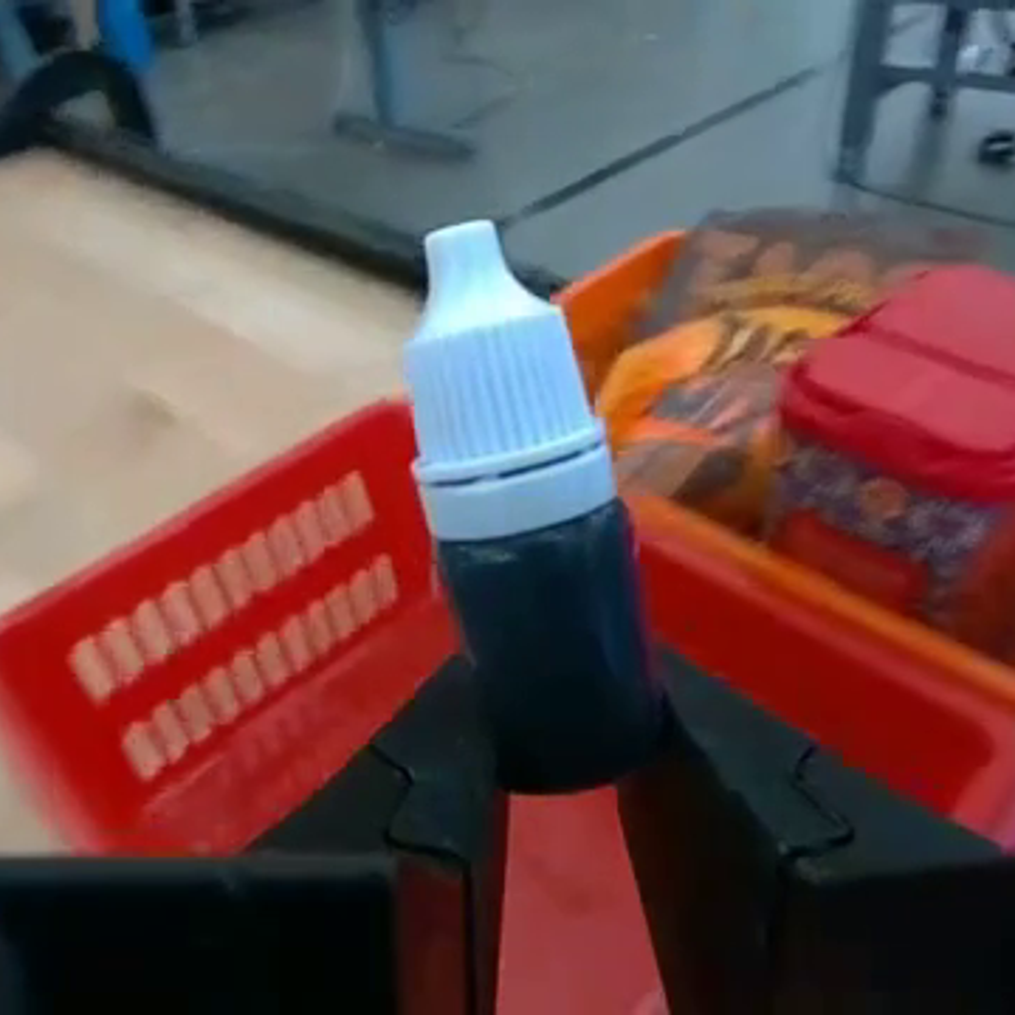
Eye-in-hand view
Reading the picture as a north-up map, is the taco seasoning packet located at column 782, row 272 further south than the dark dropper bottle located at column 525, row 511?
No
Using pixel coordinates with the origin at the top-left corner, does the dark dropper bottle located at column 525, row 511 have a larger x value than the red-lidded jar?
No
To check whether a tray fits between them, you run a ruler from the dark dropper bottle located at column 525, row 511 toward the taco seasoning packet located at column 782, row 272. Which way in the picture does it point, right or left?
Right
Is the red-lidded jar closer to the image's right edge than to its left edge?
Yes
